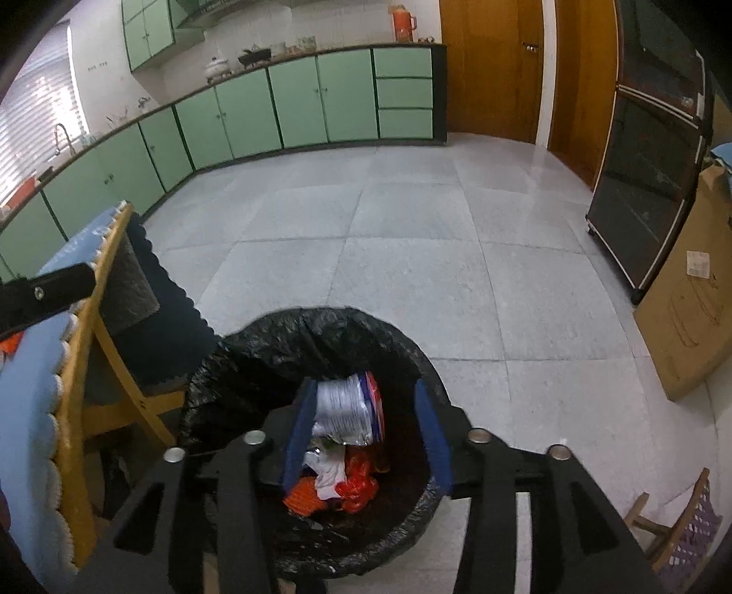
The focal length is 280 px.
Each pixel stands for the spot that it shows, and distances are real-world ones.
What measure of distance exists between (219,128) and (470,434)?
8.262ft

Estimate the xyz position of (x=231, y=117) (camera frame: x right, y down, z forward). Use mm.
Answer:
(-1054, -1518, 1607)

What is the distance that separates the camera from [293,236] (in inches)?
41.99

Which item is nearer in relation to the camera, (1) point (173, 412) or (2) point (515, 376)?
(1) point (173, 412)

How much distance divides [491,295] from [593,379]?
40.4cm

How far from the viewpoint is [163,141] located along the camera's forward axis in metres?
1.501

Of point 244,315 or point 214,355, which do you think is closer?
point 214,355

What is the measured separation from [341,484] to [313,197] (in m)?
1.244

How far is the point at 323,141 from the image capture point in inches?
69.95

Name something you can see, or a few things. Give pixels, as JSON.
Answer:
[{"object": "white-and-blue wrapper", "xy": [343, 407]}, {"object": "small stool", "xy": [682, 530]}]

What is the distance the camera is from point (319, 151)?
5.911 feet

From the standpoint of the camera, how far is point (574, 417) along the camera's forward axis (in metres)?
0.514

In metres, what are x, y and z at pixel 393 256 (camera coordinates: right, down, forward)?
(0.089, -0.189, 0.934)

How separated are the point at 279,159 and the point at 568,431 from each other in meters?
2.248

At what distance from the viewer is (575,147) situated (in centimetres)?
154.1

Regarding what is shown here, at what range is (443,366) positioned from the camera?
0.654 meters

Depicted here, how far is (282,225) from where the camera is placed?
1.141 meters

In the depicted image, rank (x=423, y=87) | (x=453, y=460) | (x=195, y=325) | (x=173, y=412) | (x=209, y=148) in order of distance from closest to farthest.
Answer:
1. (x=453, y=460)
2. (x=173, y=412)
3. (x=195, y=325)
4. (x=423, y=87)
5. (x=209, y=148)
